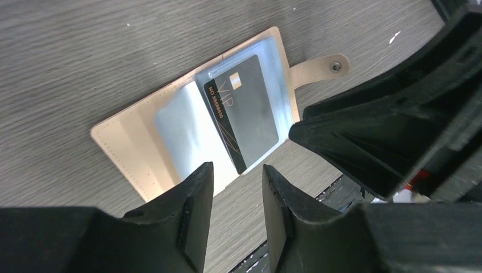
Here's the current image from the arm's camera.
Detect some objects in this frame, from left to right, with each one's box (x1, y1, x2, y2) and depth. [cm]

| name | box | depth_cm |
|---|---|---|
| beige leather card holder | [91, 27, 350, 201] | 16.4 |
| black VIP card | [203, 55, 279, 174] | 19.0 |

